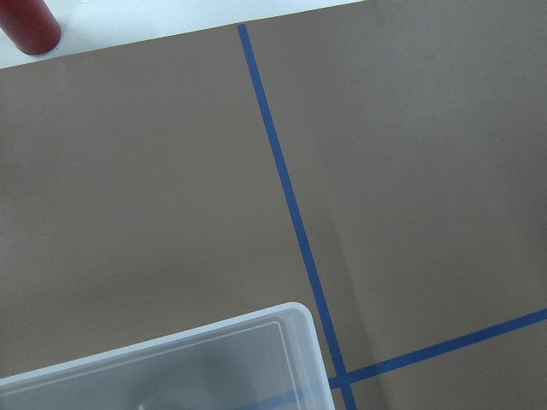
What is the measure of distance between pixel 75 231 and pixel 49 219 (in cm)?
3.1

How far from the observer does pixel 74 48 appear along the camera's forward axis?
557mm

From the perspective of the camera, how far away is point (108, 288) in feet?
1.316

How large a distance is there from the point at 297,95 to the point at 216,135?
109 millimetres

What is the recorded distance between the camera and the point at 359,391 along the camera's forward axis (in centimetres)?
39.2

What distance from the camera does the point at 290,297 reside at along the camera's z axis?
412 millimetres

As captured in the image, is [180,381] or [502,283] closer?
[180,381]

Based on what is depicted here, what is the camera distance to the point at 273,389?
0.386 metres

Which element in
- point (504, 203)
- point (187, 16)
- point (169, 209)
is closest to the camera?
point (169, 209)

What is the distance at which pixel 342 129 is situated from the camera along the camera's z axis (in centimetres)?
46.9

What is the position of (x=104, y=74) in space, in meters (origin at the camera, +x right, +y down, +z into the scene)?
(-0.198, -0.155, 0.465)

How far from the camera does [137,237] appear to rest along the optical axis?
1.369 ft

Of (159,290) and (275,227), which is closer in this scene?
(159,290)

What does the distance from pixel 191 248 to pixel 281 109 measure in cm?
19.3

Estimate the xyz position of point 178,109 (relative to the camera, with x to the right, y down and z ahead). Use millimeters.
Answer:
(-111, -113, 460)

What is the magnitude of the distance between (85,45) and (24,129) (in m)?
0.187

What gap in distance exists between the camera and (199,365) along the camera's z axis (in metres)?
0.387

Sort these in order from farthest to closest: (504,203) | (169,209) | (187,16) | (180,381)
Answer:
(187,16)
(504,203)
(169,209)
(180,381)

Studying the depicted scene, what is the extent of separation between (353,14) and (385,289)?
34.9 cm

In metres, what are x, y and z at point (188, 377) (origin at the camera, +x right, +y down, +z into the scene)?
(-0.082, 0.165, 0.383)

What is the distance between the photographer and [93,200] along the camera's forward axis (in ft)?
1.393

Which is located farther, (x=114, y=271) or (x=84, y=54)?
(x=84, y=54)

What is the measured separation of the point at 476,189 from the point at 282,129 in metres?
0.235
